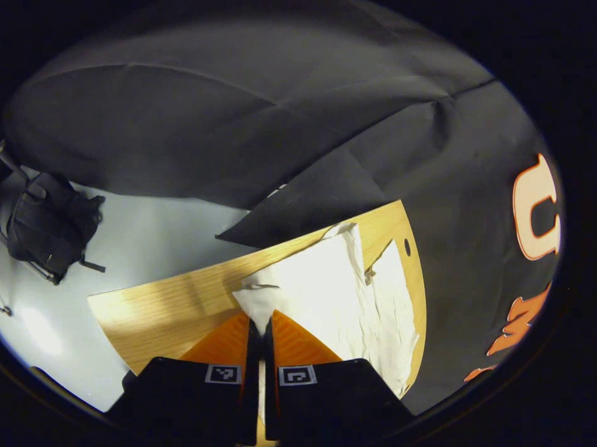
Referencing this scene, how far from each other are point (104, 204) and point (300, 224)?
30.87 inches

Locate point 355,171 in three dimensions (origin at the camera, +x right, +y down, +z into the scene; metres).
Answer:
(0.170, -0.168, 0.549)

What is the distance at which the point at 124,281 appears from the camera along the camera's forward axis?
0.502 metres

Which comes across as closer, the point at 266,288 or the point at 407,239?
the point at 266,288

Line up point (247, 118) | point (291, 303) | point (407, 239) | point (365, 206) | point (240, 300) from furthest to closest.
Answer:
point (365, 206) > point (407, 239) > point (247, 118) > point (291, 303) > point (240, 300)

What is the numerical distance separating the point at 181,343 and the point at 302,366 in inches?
3.11

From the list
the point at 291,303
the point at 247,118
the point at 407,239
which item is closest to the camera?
the point at 291,303

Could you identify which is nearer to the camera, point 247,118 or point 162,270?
point 247,118

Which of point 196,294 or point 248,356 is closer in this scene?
point 248,356

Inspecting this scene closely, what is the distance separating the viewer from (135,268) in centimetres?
54.6

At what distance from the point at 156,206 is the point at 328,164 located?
2.203 ft

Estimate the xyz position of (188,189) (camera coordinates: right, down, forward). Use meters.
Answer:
(-0.361, -0.134, 0.585)

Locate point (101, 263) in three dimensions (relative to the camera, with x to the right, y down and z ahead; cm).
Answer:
(-71.2, 17.0, 45.0)

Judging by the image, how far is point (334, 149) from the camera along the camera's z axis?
49.5cm

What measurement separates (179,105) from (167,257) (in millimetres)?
643

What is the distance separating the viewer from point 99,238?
462 mm

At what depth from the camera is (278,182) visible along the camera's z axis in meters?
0.637

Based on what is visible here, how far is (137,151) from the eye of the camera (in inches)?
13.03

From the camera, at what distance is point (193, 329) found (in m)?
0.096

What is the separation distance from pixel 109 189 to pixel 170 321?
0.748 metres

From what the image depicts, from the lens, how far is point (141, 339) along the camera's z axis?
70 millimetres

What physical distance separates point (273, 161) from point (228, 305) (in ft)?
1.565

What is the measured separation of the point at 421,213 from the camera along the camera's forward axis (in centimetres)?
60.3
